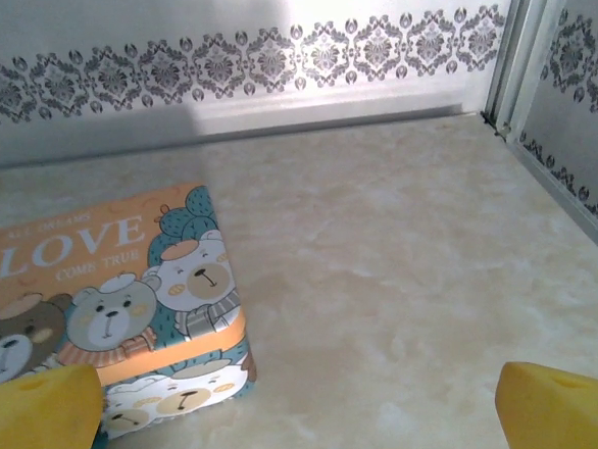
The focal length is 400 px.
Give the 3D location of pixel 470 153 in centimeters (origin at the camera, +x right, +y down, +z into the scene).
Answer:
(17.6, -7.2, 41.2)

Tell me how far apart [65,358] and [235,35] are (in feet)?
1.201

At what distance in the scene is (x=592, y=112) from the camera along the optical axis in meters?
0.383

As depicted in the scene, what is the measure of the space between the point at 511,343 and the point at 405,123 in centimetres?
28.8

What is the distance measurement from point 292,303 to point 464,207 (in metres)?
0.177

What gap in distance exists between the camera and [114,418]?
0.208 m

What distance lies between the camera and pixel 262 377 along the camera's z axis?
0.807 ft

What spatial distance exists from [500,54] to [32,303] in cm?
51.2

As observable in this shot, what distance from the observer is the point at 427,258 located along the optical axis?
31.0 cm

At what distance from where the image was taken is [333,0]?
0.419 m

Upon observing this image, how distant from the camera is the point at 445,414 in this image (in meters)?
0.221

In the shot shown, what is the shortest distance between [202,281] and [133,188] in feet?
0.785

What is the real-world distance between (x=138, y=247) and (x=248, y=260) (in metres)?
0.103

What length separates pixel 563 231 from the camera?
12.61 inches

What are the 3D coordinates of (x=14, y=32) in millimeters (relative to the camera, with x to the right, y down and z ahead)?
(-290, -196, 407)

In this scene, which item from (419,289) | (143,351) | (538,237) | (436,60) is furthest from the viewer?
(436,60)

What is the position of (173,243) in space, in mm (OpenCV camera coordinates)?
(-73, 11, 235)

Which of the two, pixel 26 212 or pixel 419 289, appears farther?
pixel 26 212

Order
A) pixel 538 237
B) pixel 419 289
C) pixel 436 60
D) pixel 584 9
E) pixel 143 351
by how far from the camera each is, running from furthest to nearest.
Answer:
pixel 436 60 > pixel 584 9 > pixel 538 237 > pixel 419 289 > pixel 143 351

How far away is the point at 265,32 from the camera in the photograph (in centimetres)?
43.2

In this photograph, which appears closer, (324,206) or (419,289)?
(419,289)

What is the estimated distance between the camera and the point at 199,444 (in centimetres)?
21.8
